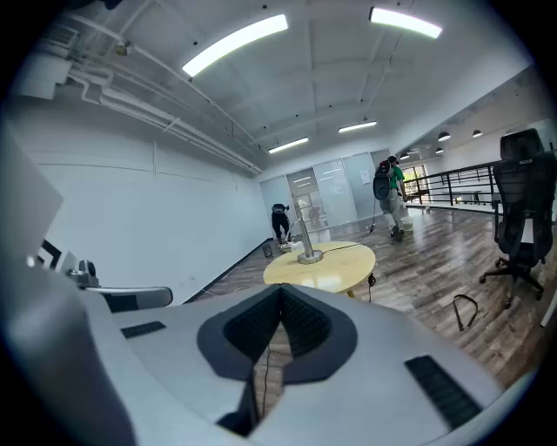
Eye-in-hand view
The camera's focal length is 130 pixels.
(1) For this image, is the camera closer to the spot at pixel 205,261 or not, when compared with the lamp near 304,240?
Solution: nope
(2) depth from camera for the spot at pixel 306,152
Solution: Maybe 481.9 centimetres.
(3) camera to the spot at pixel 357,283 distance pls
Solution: Roughly 42.8 centimetres from the viewpoint.
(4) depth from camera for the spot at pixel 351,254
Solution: The camera is 65.2 centimetres from the spot at pixel 351,254.
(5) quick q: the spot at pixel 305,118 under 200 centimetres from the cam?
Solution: nope
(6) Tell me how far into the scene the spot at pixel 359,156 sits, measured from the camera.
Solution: The depth is 423.0 centimetres.
